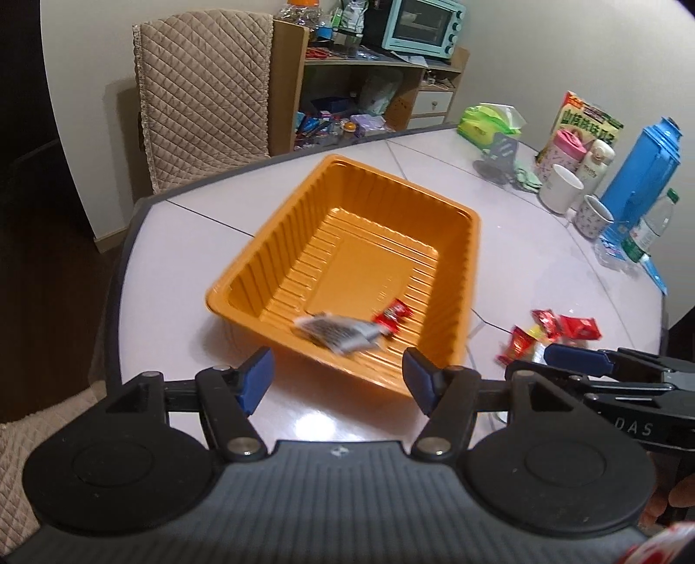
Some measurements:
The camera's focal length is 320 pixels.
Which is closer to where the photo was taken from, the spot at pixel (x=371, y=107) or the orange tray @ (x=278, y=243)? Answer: the orange tray @ (x=278, y=243)
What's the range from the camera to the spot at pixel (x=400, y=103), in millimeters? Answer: 1260 millimeters
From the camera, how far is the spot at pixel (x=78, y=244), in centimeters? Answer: 116.8 centimeters
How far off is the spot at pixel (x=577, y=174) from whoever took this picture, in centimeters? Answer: 59.7 centimeters
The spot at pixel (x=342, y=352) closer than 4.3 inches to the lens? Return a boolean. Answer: false
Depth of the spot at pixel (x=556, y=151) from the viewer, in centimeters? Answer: 60.4 centimeters
